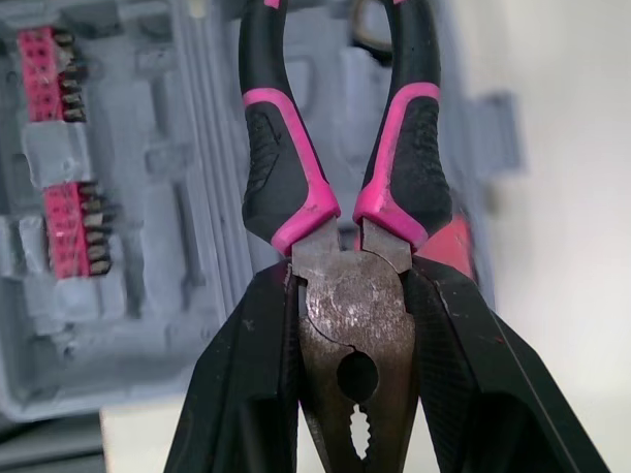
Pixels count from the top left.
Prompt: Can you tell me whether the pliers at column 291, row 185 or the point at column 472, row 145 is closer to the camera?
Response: the pliers at column 291, row 185

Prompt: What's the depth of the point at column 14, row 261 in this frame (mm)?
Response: 198 mm

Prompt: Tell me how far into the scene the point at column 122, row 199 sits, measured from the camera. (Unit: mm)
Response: 203 mm

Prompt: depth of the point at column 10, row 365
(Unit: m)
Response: 0.20 m

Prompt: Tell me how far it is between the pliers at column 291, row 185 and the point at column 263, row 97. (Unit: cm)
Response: 2 cm

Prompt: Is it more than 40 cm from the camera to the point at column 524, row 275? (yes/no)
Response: no

